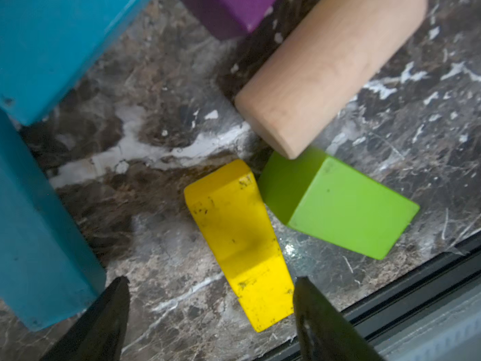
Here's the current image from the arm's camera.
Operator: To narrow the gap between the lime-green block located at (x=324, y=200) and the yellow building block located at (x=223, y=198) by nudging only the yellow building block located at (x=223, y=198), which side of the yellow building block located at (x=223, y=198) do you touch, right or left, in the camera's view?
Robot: Left
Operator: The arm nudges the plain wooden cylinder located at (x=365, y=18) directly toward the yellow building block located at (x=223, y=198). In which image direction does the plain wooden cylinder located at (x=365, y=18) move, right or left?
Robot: Left
